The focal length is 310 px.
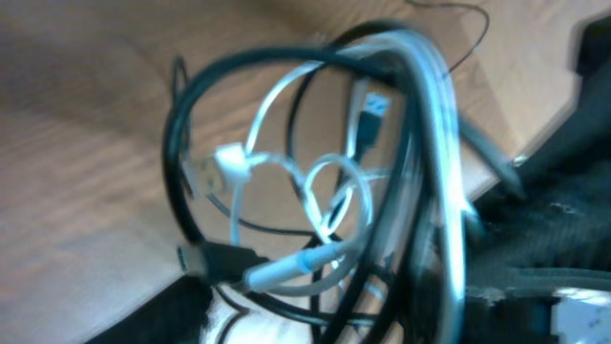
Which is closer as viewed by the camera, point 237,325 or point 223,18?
point 237,325

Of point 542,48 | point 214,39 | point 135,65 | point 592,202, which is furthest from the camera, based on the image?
point 542,48

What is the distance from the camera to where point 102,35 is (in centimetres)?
27.3

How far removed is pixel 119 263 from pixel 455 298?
0.874 feet

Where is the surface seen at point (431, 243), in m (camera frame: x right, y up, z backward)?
(0.031, -0.018, -0.078)

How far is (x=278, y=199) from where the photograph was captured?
1.165 ft

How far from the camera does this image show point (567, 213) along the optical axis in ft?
0.24

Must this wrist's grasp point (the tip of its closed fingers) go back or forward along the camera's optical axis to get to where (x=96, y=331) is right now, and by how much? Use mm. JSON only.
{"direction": "forward", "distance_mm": 141}

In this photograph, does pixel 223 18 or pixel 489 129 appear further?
pixel 489 129

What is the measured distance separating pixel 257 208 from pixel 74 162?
16.7 centimetres

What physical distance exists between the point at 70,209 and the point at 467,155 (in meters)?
0.66

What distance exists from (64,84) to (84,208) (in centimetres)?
10.3

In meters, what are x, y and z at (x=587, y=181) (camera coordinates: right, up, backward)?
(0.067, -0.002, -0.074)

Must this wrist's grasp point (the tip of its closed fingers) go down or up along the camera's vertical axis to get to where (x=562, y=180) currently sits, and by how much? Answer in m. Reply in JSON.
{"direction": "up", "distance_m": 0.032}

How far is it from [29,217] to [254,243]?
18.5cm

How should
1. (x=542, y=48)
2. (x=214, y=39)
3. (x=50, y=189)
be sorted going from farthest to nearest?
(x=542, y=48) → (x=214, y=39) → (x=50, y=189)

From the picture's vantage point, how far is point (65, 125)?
0.807 feet

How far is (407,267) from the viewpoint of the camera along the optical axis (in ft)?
0.27

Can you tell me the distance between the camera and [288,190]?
1.198 ft

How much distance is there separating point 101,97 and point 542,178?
1.013 ft

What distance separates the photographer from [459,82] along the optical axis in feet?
2.24

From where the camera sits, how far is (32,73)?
239 mm

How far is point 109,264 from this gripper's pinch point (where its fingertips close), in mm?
224

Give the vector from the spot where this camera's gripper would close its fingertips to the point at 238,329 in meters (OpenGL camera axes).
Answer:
(-0.067, -0.120, -0.207)

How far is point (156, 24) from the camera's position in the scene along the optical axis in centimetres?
30.3

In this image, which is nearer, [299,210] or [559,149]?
[559,149]

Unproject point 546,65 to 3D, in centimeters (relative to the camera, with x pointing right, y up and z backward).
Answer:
(53.8, 24.1, -69.1)
